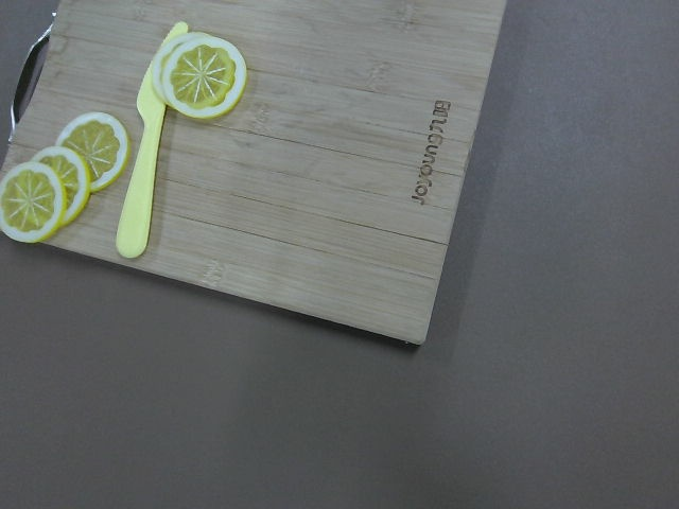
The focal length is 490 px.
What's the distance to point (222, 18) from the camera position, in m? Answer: 0.35 meters
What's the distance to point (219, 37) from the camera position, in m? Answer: 0.35 meters
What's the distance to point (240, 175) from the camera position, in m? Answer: 0.33 meters
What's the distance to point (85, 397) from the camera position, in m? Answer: 0.34 meters
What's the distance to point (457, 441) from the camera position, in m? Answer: 0.30 meters
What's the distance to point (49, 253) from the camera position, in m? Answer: 0.36 meters
